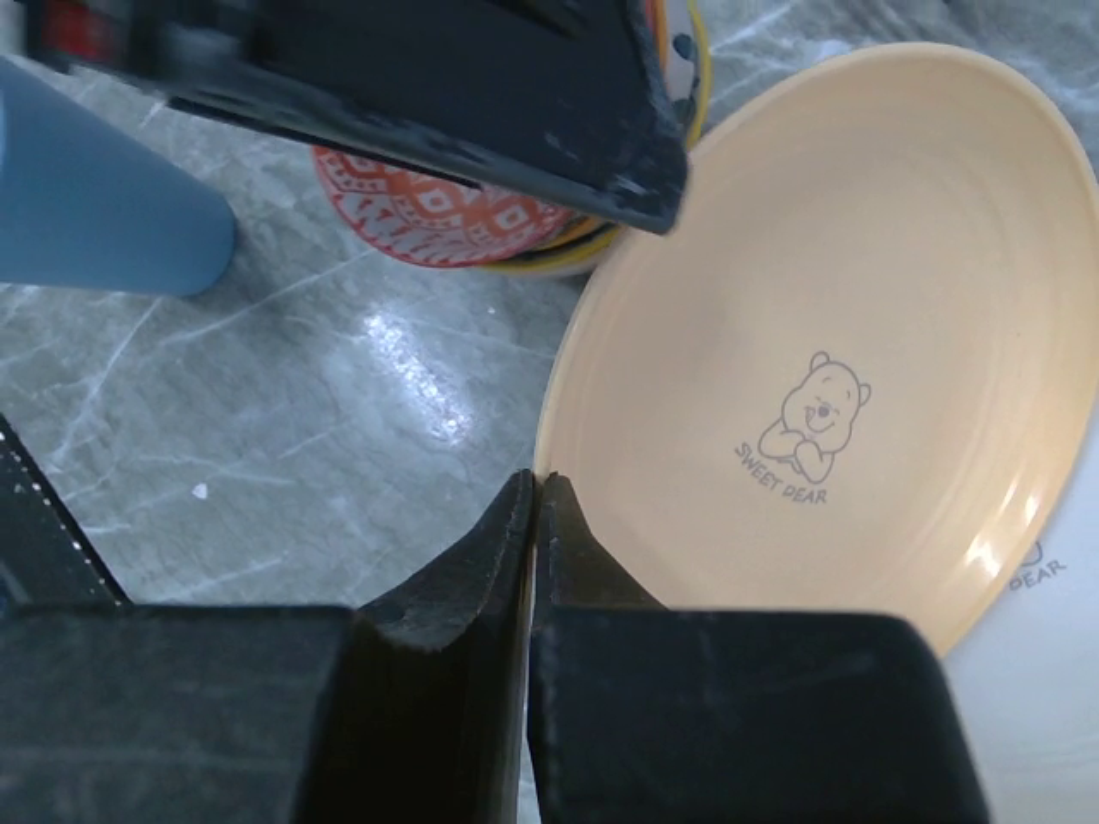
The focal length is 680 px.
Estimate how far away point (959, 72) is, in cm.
15.5
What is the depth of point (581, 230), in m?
0.217
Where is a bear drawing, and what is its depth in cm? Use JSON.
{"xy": [814, 424], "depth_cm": 19.0}
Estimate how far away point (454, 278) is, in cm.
32.0
